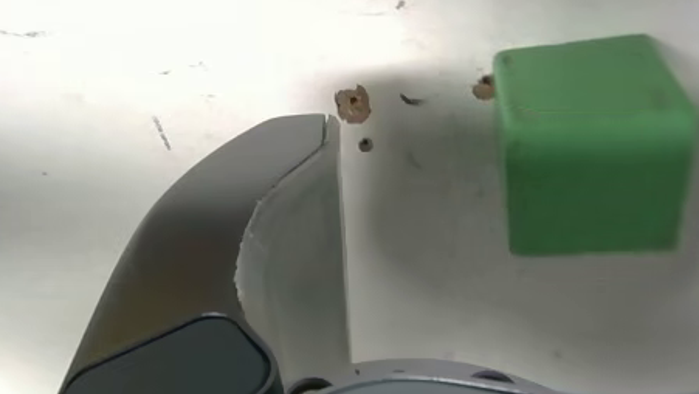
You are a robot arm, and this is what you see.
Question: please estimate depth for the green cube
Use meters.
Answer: About 0.129 meters.

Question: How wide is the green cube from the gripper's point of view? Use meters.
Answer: Probably around 0.039 meters.

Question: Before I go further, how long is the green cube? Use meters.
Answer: 0.054 meters.

